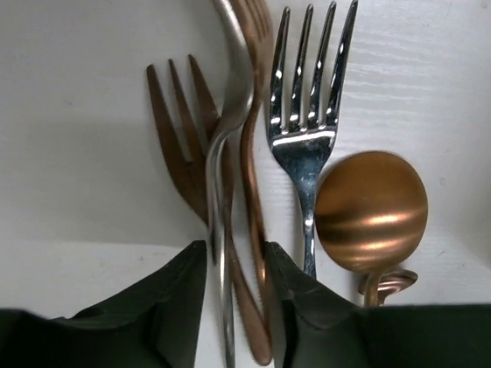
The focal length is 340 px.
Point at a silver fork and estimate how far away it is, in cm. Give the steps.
Pixel: (300, 144)
Edges: (268, 127), (335, 138)
Span in pixels = √((335 - 268)² + (138 - 127)²) = 68 px
Actual span ≈ 2.6 cm
Distance from the camera = focal length × actual span / span in pixels = 340 × 2.6 / 68 = 13.0 cm
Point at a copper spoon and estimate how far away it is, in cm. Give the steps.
Pixel: (372, 201)
Edges: (336, 262), (406, 161)
Span in pixels = √((406 - 336)² + (262 - 161)²) = 123 px
Actual span ≈ 5.2 cm
Distance from the camera = focal length × actual span / span in pixels = 340 × 5.2 / 123 = 14.4 cm
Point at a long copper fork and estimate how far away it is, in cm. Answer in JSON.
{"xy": [187, 173], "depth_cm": 13.0}
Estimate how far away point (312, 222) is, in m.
0.149
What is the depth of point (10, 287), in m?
0.155
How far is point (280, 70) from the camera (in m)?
0.114
